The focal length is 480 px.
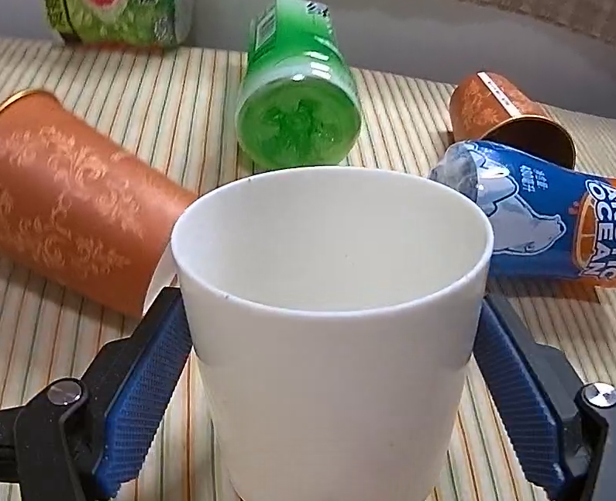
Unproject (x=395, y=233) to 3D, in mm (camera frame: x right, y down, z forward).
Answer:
(25, -5, 133)

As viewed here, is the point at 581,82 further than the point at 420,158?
Yes

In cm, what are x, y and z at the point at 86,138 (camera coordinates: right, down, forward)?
(-8.2, -3.9, 16.0)

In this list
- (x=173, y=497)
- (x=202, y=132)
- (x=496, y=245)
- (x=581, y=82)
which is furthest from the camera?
(x=581, y=82)

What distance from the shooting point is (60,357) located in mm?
168

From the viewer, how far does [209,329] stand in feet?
0.311

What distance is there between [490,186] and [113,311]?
0.169 m

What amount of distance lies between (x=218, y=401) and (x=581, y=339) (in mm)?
211

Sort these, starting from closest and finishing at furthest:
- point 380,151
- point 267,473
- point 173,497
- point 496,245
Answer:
point 267,473 < point 173,497 < point 496,245 < point 380,151

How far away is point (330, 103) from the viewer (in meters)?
0.224

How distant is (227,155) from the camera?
25.8 centimetres

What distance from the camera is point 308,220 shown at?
135mm

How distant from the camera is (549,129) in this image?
23.5 centimetres

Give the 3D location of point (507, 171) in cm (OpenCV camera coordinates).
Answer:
(9.0, -3.4, 19.9)

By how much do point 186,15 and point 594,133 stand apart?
382mm

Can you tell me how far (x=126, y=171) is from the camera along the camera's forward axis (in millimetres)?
160

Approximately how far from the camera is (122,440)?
7.6cm

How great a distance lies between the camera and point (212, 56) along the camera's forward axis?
316mm

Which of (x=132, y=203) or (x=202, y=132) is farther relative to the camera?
(x=202, y=132)

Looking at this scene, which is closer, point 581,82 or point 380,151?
point 380,151

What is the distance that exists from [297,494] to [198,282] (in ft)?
0.207

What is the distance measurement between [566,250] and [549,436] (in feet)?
0.547
